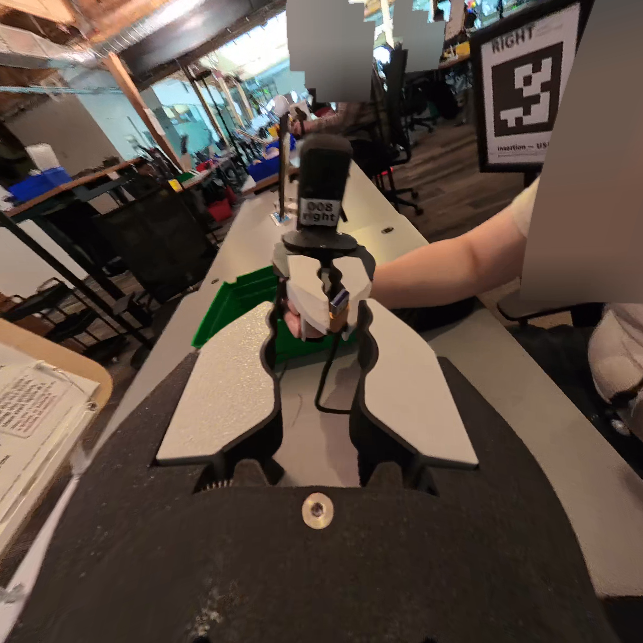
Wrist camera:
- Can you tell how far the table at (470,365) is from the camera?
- 373mm
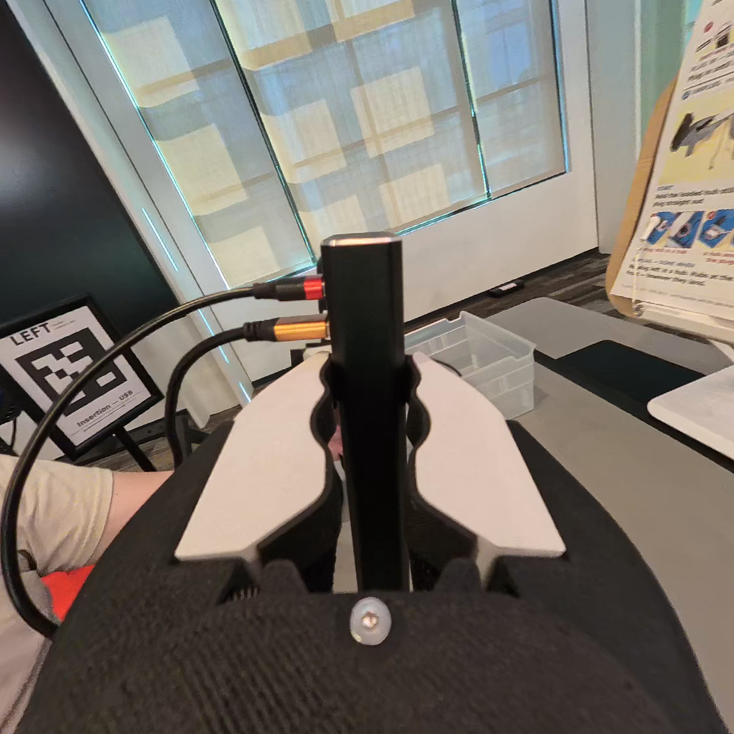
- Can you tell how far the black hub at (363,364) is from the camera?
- 114mm
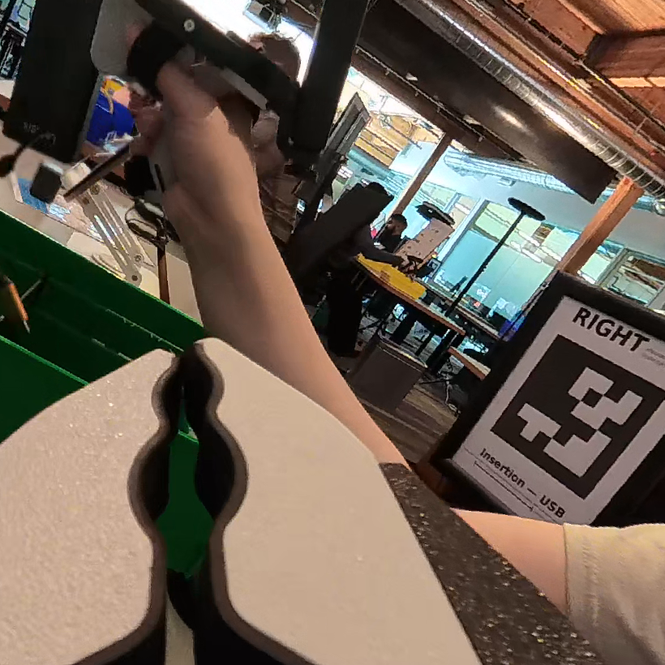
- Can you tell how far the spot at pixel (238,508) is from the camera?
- 84mm
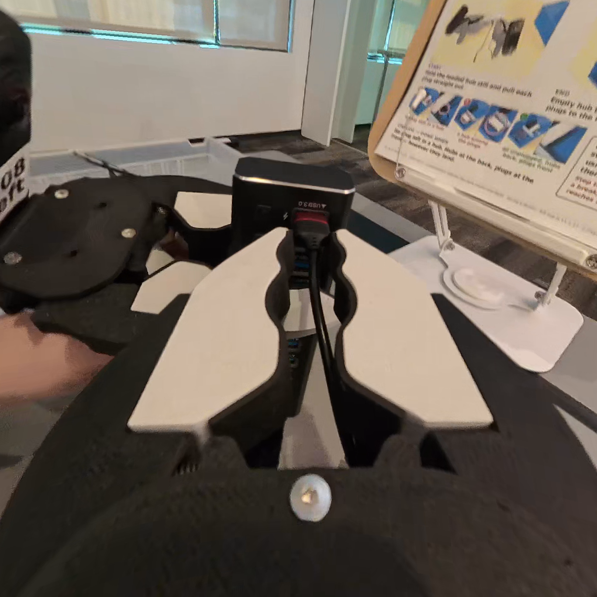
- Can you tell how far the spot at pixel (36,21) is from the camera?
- 1924mm
